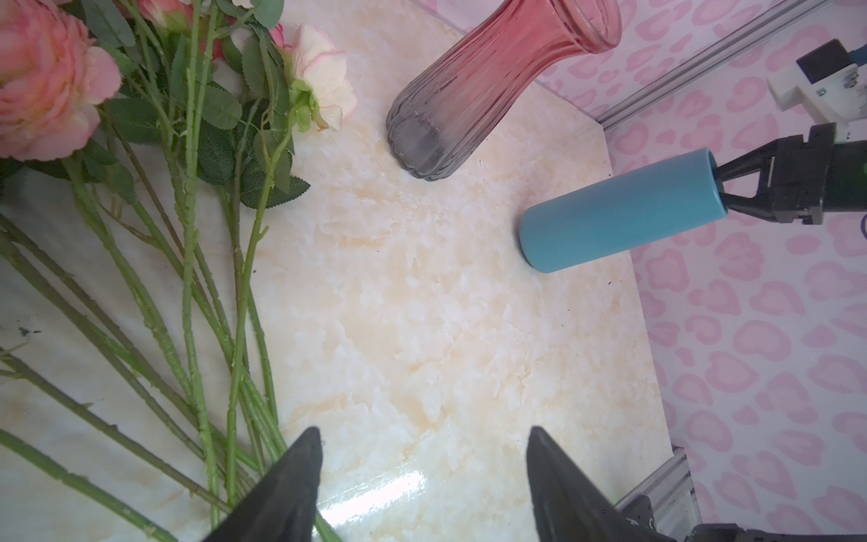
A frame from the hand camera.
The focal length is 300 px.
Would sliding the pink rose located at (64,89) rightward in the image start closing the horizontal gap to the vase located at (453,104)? yes
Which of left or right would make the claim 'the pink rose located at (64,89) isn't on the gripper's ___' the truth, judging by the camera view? right
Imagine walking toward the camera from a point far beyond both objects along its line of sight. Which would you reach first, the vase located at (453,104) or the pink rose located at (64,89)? the vase
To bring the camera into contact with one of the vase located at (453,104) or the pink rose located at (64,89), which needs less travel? the pink rose
